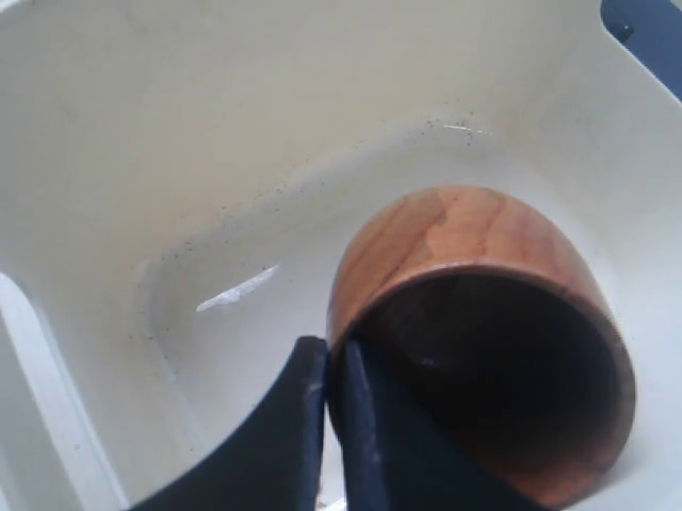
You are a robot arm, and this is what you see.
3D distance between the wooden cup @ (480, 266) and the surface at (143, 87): 14 cm
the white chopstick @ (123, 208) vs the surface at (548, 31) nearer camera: No white chopstick in view
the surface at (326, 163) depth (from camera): 28 cm
